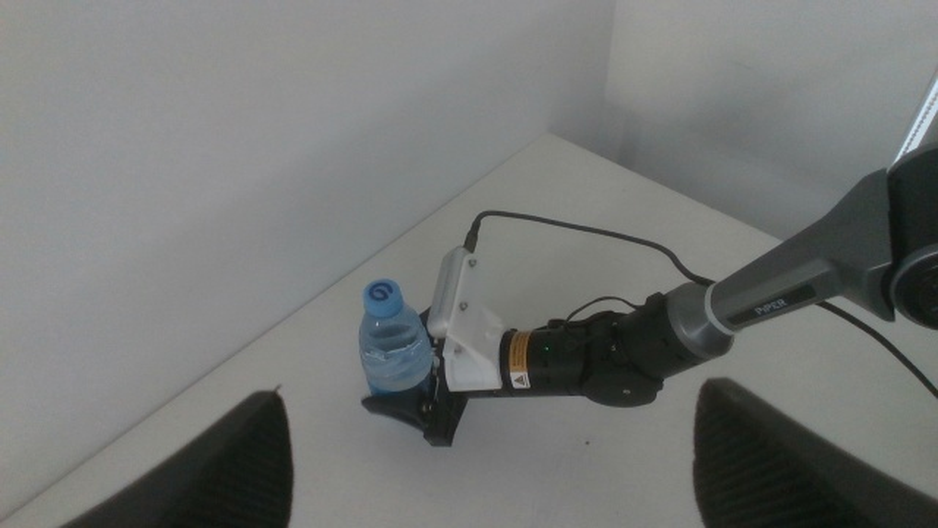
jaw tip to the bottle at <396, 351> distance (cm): 44.8
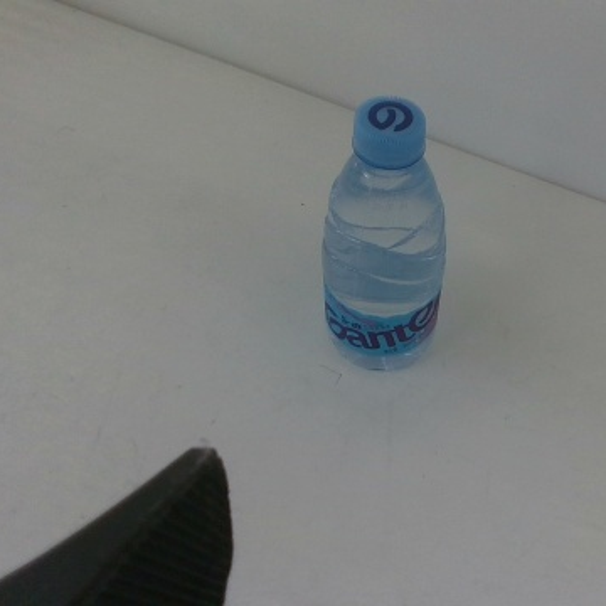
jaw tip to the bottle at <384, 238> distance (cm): 25.2
